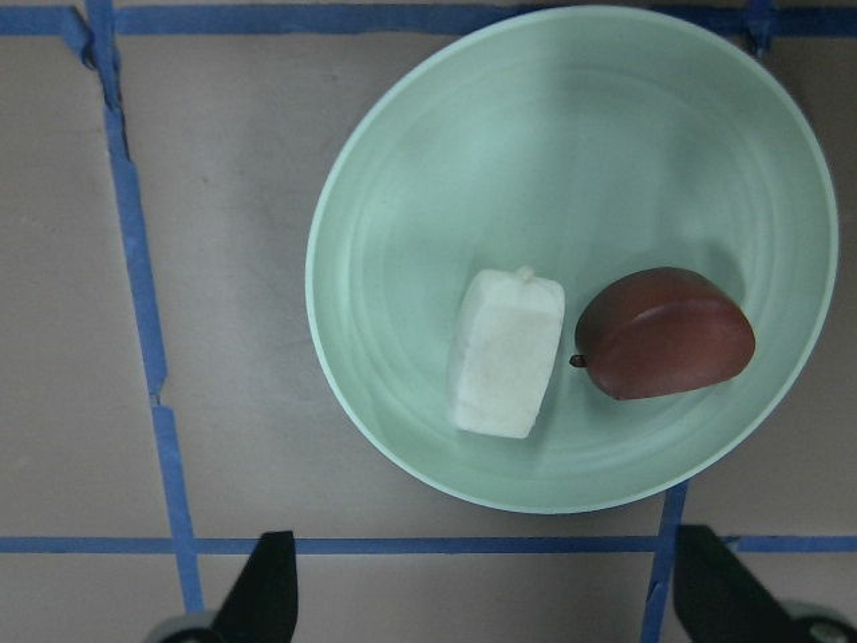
Measuring horizontal pixel position from the image's left edge, is the white bun at column 508, row 351 nearer to that edge than the brown bun at column 666, row 334?
Yes.
Rotate the picture 270 degrees clockwise. Does the brown bun at column 666, row 334 end up below or above the white bun at column 508, row 351?
Above.
